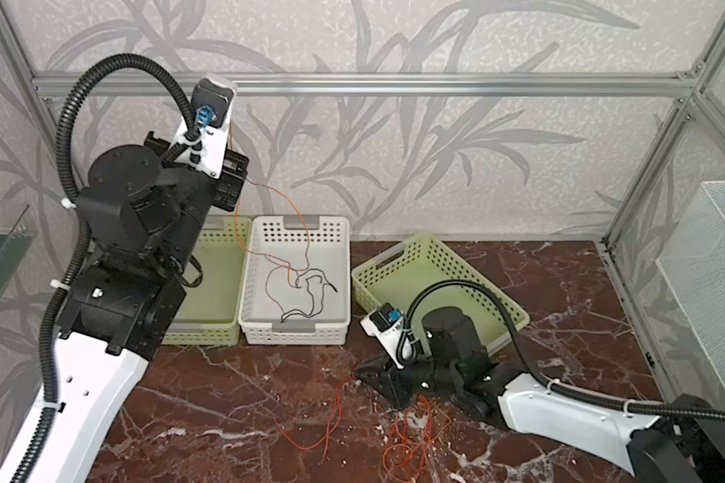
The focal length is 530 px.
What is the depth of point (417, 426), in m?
0.947
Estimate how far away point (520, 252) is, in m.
1.224
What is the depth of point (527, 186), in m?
1.180
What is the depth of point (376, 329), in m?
0.788
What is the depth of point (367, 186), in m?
1.176
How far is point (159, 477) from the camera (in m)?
0.893
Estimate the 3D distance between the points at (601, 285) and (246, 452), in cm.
82.2
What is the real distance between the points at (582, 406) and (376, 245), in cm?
74.3
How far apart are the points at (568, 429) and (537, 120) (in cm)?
69.8
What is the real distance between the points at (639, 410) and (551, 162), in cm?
74.6
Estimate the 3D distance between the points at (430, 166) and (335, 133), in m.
0.219
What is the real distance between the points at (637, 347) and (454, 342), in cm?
58.5
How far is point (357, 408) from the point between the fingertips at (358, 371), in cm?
12.5
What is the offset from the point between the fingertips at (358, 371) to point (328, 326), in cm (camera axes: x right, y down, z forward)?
-5.1, -6.4, 12.2
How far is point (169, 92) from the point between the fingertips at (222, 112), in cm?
16.6
